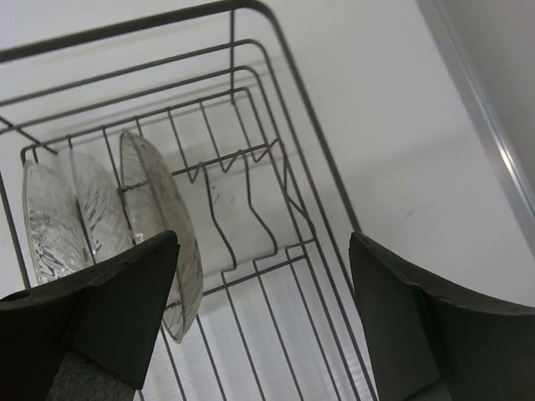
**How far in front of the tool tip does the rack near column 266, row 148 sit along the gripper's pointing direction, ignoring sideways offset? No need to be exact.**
0.17 meters

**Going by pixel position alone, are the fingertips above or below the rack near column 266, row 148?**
below

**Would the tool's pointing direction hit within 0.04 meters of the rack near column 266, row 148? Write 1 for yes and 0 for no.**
0

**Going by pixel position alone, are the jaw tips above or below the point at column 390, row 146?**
below

